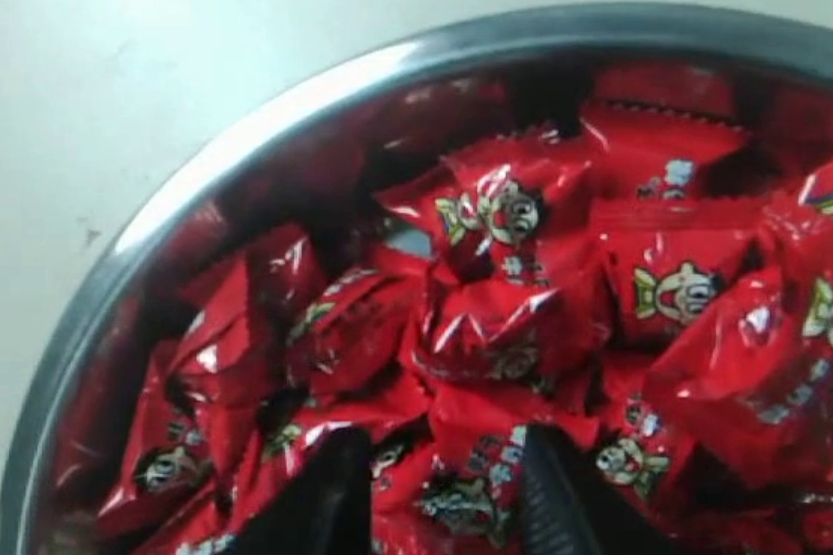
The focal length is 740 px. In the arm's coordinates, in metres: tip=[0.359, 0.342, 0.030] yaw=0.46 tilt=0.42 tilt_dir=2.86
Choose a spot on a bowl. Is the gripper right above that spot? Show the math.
Bowl: at (354, 129)
Spot straight below the gripper: (480, 443)
Gap right in the image ~ -0.026 m
Gap up in the image ~ 0.058 m
Image right, in the arm's axes = (cos(yaw), sin(yaw)) = (cos(0.46), sin(0.46)) = (0.896, 0.444)
Image up, in the arm's axes = (-sin(yaw), cos(yaw)) = (-0.444, 0.896)
Move = gap right * image right + gap up * image up = -0.026 * (0.896, 0.444) + 0.058 * (-0.444, 0.896) = (-0.049, 0.040) m
Target = tip + move = (0.359, 0.342) + (-0.049, 0.040) = (0.310, 0.382) m
Distance to move = sqrt((-0.049)**2 + 0.040**2) = 0.063 m
Lined up (within 0.02 m)? 0.063 >= 0.02, so no
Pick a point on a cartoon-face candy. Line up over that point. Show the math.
Cartoon-face candy: at (682, 294)
Spot straight below the gripper: (480, 443)
Gap right in the image ~ 0.035 m
Gap up in the image ~ 0.030 m
Image right, in the arm's axes = (cos(yaw), sin(yaw)) = (cos(0.46), sin(0.46)) = (0.896, 0.444)
Image up, in the arm's axes = (-sin(yaw), cos(yaw)) = (-0.444, 0.896)
Move = gap right * image right + gap up * image up = 0.035 * (0.896, 0.444) + 0.030 * (-0.444, 0.896) = (0.018, 0.042) m
Target = tip + move = (0.359, 0.342) + (0.018, 0.042) = (0.377, 0.384) m
Distance to move = sqrt(0.018**2 + 0.042**2) = 0.046 m
Lined up to begin with (within 0.02 m)? 0.046 >= 0.02, so no
